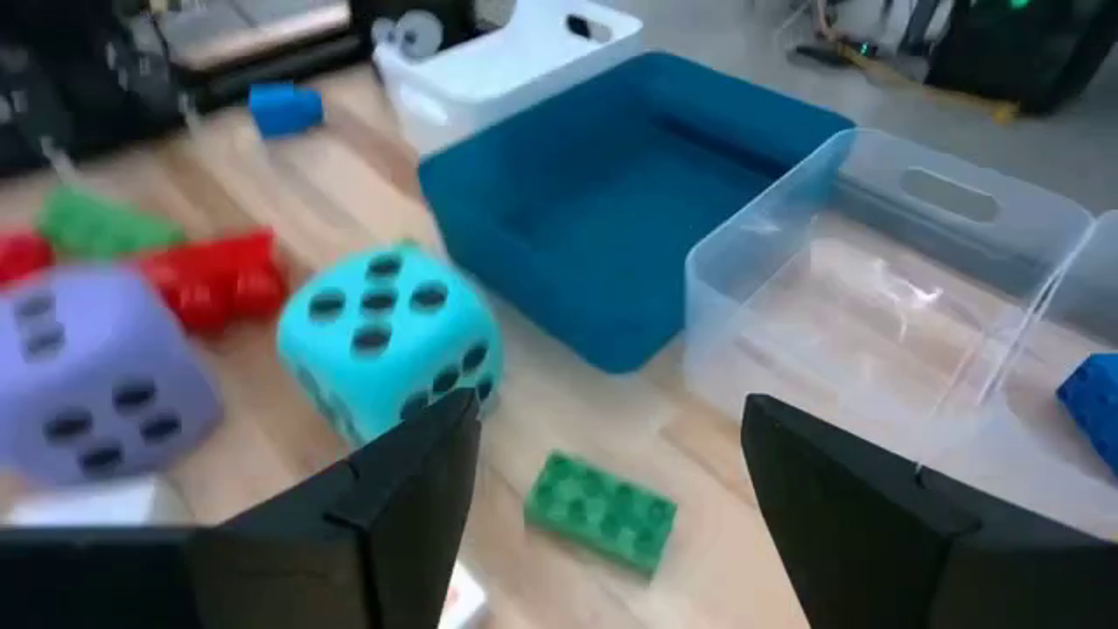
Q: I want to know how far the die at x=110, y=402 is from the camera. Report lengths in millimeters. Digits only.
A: 254
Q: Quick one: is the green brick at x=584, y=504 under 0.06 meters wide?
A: Yep
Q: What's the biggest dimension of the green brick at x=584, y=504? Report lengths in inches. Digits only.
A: 2.5
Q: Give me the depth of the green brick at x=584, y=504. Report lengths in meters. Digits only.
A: 0.257
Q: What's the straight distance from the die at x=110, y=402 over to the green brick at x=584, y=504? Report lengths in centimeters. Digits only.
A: 21.7
